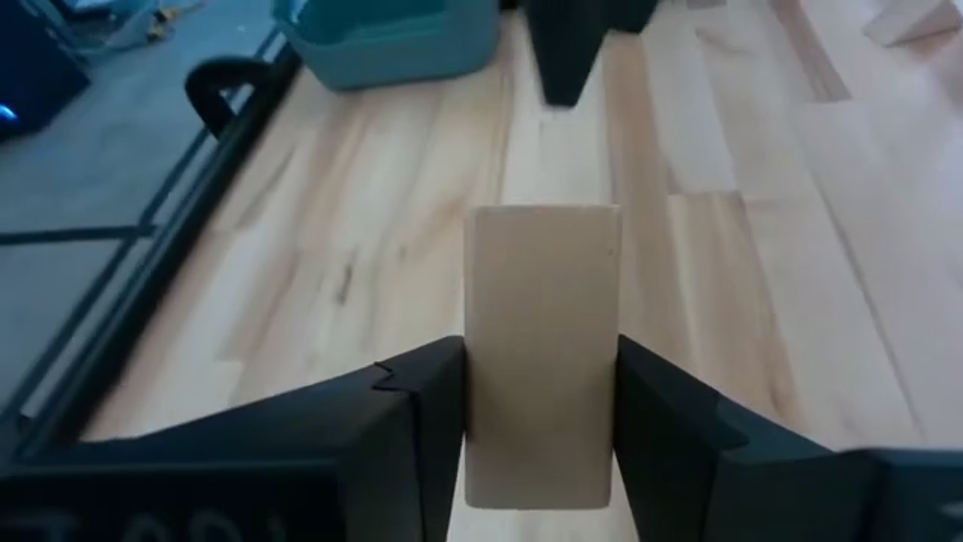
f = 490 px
Along the gripper's own axes, the pale wooden block seen at 539,249 is offset from the fingertips by 0 mm to the right, 28 mm up and 7 mm back.
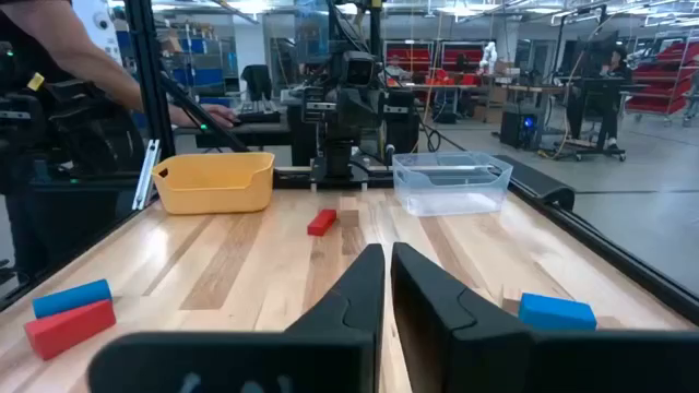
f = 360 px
Along the gripper's own axes, the red block seen at 63,329 is offset from the fingertips by 275 mm to the left, 168 mm down and 162 mm forward.
